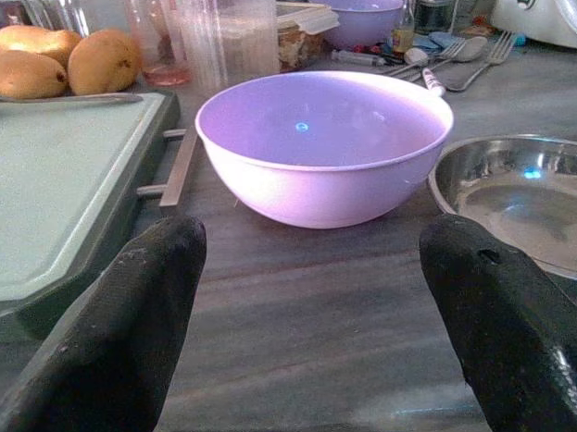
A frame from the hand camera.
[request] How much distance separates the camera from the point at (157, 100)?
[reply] 35.9 cm
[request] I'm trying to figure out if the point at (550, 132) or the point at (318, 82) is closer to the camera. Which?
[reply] the point at (318, 82)
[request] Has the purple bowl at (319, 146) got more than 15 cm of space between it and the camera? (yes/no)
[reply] yes
